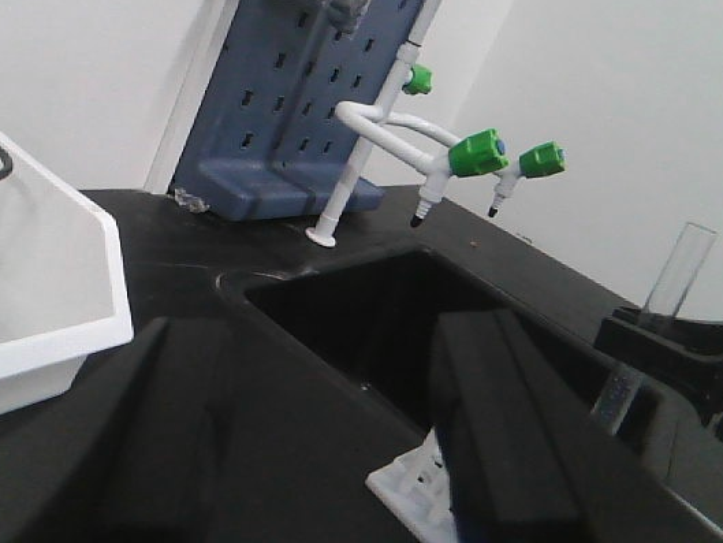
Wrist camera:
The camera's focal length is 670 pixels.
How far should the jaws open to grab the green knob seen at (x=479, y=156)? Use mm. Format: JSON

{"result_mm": 54}

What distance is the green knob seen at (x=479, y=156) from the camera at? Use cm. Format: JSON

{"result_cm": 65}

